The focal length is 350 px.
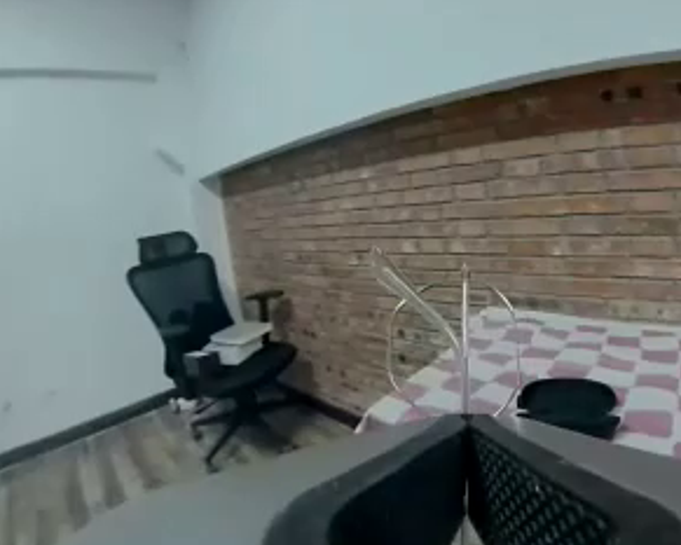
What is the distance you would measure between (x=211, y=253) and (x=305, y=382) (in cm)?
106.4

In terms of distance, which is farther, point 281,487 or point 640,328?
point 640,328

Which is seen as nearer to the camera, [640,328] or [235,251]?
[640,328]

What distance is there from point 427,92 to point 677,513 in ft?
3.509

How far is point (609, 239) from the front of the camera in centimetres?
74.3

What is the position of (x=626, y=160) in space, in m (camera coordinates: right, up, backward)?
(0.699, 0.284, -0.664)

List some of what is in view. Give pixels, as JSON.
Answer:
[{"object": "thin wire glasses", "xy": [462, 330]}]

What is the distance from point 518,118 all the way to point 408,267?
26.34 inches

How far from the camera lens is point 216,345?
1.910 metres

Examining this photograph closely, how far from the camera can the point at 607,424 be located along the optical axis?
16.24 inches

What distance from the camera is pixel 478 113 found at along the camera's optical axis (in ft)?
3.140

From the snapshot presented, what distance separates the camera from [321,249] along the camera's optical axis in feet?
5.559

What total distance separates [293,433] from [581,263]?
66.39 inches

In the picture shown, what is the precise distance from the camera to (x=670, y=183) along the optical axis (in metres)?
0.591

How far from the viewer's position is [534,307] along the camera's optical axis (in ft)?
3.139

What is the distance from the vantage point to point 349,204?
1.485 m

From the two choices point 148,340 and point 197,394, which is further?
point 148,340

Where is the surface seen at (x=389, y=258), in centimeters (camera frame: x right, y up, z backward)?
(18.6, 5.3, -137.5)
